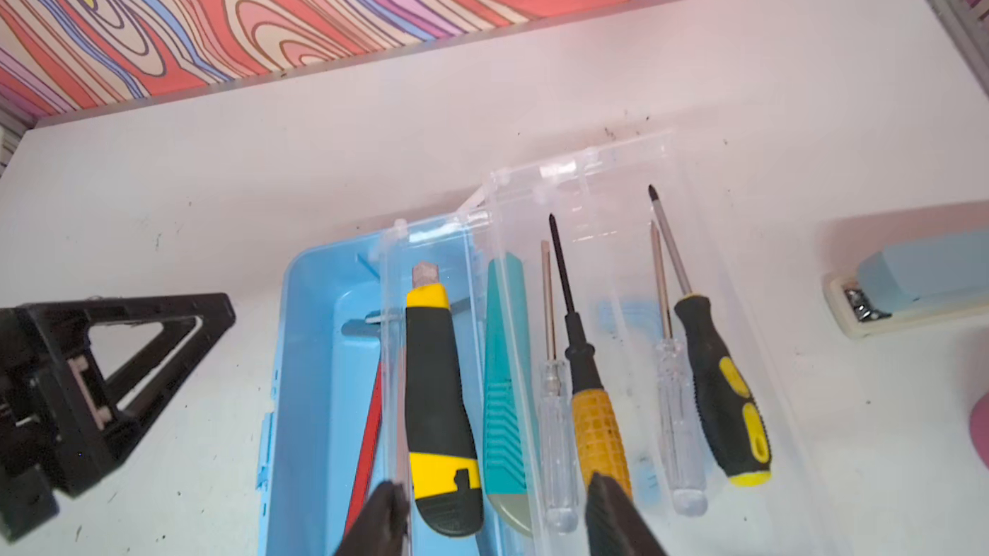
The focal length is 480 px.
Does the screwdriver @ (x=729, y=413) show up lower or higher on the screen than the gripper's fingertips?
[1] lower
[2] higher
[2]
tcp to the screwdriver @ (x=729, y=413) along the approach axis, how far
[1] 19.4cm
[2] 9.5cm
[2]
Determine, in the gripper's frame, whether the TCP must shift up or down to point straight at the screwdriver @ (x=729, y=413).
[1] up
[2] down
[2]
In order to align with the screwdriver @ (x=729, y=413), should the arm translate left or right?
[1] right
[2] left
[1]
